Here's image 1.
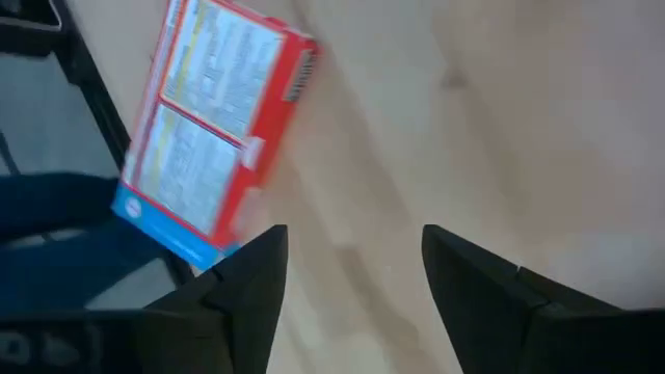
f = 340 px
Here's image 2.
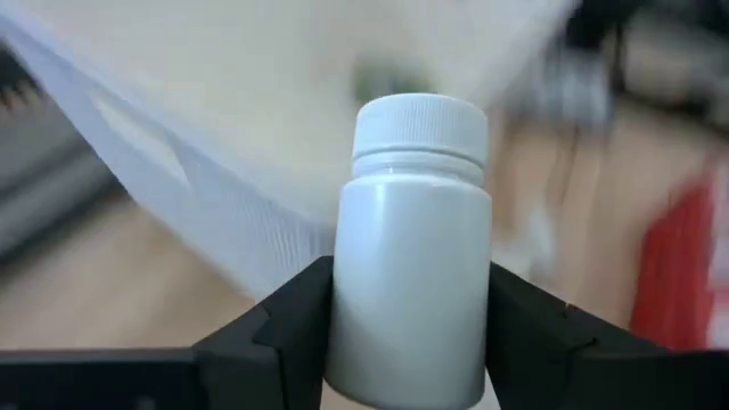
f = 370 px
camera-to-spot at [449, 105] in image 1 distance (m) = 0.147
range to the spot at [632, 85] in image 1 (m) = 0.124
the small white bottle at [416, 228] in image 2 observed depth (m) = 0.081
